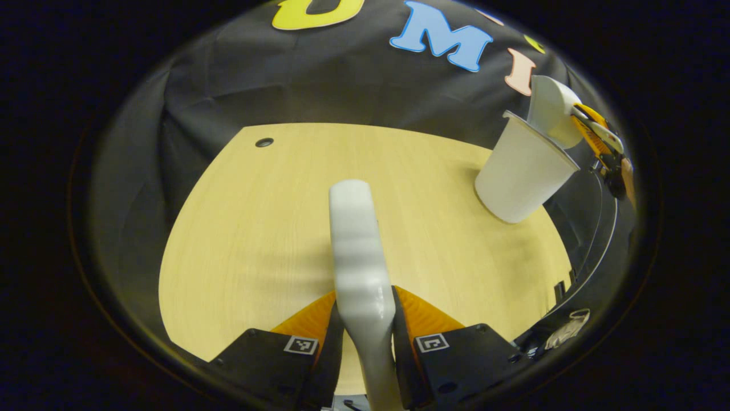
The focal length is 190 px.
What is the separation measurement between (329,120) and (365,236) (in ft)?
1.96

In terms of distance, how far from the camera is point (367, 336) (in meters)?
0.09

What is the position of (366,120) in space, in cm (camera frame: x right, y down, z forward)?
(0.8, -35.7, 57.8)

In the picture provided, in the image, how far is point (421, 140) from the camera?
0.56m

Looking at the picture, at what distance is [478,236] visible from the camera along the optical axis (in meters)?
0.32

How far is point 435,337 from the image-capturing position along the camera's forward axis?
0.203 feet

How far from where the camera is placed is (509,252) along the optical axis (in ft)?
0.97

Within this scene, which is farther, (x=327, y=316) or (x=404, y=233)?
(x=404, y=233)

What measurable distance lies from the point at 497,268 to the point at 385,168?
1.161 ft

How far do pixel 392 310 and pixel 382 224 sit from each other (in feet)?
0.71

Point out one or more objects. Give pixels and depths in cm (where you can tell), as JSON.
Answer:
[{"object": "bin", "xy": [521, 172]}, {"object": "wooden desktop", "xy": [256, 228], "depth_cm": 26.7}, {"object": "white broom handle", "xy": [357, 250], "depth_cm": 11.8}, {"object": "dustpan", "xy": [551, 111]}]

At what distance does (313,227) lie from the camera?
0.29 metres

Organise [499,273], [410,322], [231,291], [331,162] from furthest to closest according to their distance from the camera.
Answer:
[331,162], [499,273], [231,291], [410,322]

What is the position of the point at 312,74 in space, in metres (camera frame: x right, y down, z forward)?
(-0.168, -0.489, 0.411)

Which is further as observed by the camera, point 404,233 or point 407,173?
point 407,173

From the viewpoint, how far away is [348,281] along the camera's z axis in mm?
108

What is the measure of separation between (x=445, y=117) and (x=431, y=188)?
39.7 cm

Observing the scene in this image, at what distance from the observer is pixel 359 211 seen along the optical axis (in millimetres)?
134
